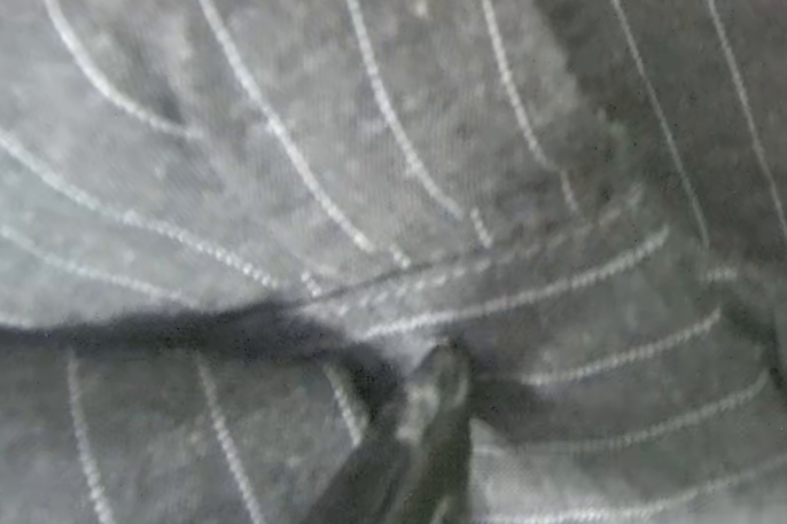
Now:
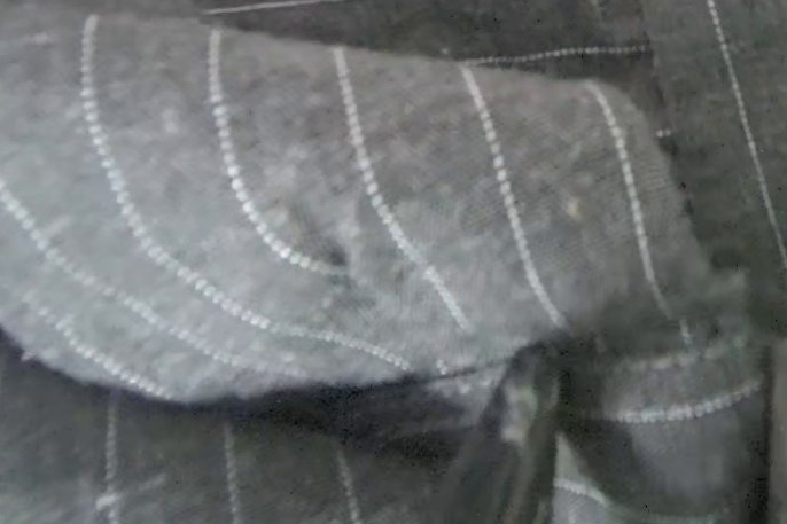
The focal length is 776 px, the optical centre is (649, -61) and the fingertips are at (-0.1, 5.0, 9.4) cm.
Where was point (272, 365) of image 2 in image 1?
[113, 271]
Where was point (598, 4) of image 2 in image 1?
out of view
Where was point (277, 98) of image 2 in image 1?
out of view
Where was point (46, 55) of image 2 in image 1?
out of view
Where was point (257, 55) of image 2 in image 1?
out of view
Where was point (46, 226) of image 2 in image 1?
out of view
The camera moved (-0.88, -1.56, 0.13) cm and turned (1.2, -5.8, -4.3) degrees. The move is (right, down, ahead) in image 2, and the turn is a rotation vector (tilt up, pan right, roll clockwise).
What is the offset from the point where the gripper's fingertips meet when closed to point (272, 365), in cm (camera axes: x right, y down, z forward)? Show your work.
Match in image 1: (113, 271)
Lens distortion: small
Corrected for the turn = (113, 271) rotated by (-1.2, 5.8, 4.3) degrees = (196, 233)
Shift in y = 233 - 365 = -132 px
Pixels from centre = 233 - (-61) = 294 px
Depth = (focal length * move down - pixels from centre * move ahead) / shift = (776 * (-1.56) - 294 * 0.13) / (-132) = (-1210.56 - 38.22) / (-132) = -1248.78 / (-132) = 9.5 cm
Right of the camera ~ -4.6 cm
Down from the camera ~ 4.9 cm
Offset = (right, down, depth) - fingertips = (-4.6, 4.9, 9.5) - (-0.1, 5.0, 9.4) = (-4.5, -0.1, 0.1) cm
Would the fingertips close on that exact spot? maybe
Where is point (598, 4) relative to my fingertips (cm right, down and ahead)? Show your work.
Match in image 1: out of view, so can't triangulate
Estimated depth ~ 9.9 cm
Right of the camera = (x - centre x) * depth / focal length = (598 - 649) * 9.9 / 776 = -0.7 cm
Down from the camera = (y - centre y) * depth / focal length = (4 - (-61)) * 9.9 / 776 = 0.8 cm
Offset = (right, down, depth) - fingertips = (-0.7, 0.8, 9.9) - (-0.1, 5.0, 9.4) = (-0.6, -4.2, 0.5) cm
Would the fingertips close on that exact spot? no
